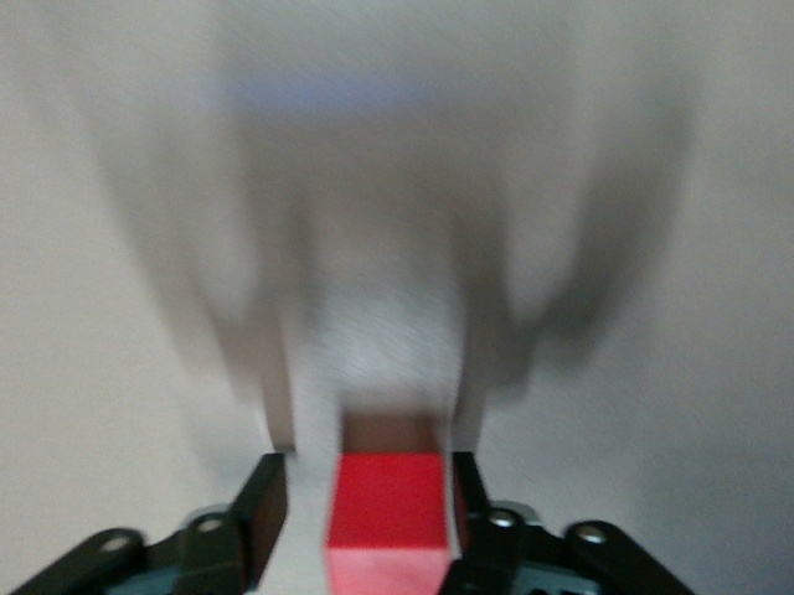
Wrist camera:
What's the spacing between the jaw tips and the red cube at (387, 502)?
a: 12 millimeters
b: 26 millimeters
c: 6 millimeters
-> b
